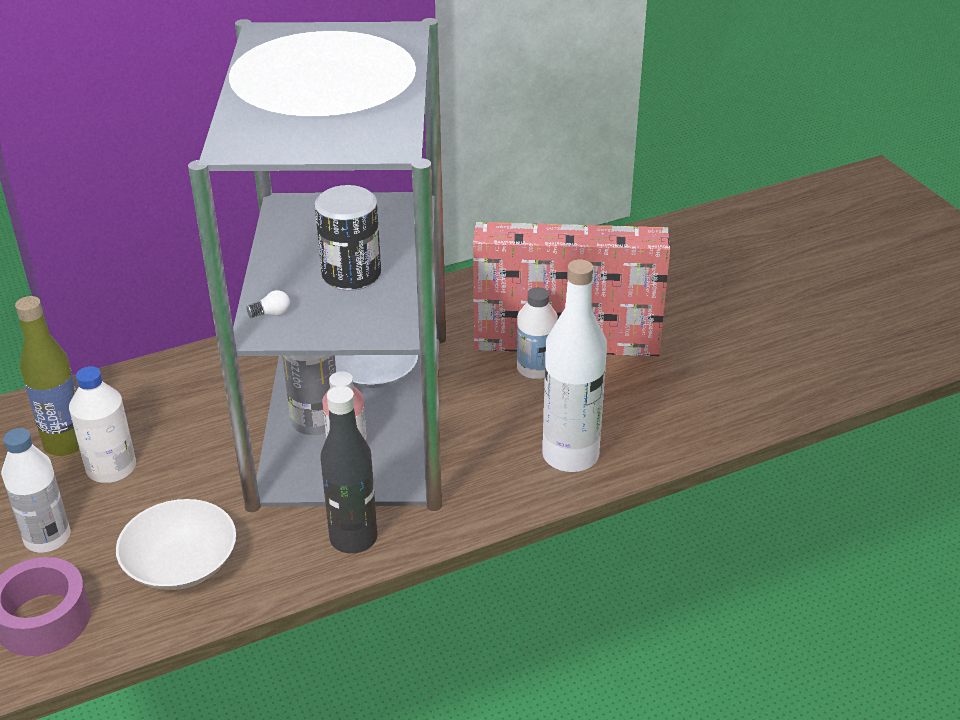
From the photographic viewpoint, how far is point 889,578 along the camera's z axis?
243.9cm

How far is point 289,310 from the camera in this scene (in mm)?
1577

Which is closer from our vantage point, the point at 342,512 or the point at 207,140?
the point at 207,140

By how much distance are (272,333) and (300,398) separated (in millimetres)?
207

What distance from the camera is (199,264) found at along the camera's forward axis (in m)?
2.784

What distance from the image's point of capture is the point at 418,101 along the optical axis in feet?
4.816

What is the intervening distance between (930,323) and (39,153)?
1632 mm

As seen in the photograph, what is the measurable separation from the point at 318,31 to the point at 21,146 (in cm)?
108.1

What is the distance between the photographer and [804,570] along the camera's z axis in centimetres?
245.5

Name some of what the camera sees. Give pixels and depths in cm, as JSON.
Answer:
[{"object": "bottle", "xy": [574, 378], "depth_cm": 162.4}]

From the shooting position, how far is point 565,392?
164.1cm

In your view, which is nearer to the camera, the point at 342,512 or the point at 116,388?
the point at 342,512

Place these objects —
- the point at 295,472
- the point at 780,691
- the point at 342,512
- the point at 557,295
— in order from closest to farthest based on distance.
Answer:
the point at 342,512 → the point at 295,472 → the point at 557,295 → the point at 780,691

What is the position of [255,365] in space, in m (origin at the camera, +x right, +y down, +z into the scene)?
(-0.325, 0.008, 1.899)

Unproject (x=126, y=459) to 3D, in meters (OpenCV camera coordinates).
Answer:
(-0.460, 0.130, 1.709)

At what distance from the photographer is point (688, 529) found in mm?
2539

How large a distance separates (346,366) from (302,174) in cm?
99.6

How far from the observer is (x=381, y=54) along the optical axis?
1532 mm
